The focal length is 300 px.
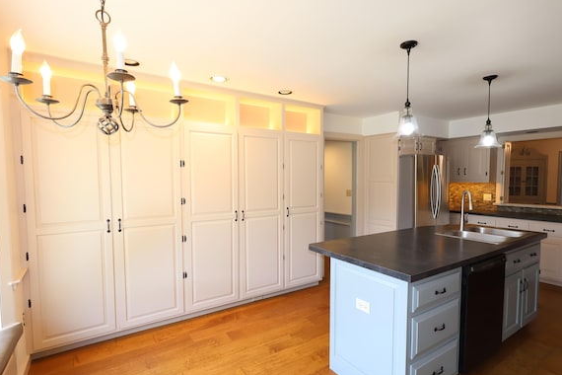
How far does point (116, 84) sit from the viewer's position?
2712 millimetres

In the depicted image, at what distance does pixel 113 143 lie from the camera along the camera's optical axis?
2.65 m

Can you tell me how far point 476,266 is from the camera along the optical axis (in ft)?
6.82

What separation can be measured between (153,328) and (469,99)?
435cm

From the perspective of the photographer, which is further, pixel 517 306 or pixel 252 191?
pixel 252 191

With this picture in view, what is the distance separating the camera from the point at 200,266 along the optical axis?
3.13m

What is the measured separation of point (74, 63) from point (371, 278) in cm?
281

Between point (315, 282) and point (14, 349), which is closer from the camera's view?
point (14, 349)

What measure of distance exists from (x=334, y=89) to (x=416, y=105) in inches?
54.4

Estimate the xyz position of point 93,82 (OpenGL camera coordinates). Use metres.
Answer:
(-1.65, 0.92, -2.69)

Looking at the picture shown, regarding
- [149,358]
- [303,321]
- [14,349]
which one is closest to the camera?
[14,349]

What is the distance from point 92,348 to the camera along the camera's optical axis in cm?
258

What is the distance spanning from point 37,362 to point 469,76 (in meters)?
4.47

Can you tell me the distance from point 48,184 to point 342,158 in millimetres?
4213

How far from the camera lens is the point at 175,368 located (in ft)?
7.54

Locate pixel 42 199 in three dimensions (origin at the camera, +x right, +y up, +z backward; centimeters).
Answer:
(-188, -10, -239)

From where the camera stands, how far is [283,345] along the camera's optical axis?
2615mm

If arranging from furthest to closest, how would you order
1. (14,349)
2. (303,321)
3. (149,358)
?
(303,321) → (149,358) → (14,349)

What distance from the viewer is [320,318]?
313cm

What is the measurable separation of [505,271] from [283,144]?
2440 mm

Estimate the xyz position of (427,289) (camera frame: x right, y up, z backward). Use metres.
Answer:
(0.88, -0.62, -1.82)

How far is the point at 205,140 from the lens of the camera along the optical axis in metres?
3.11

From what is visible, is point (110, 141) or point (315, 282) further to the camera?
point (315, 282)
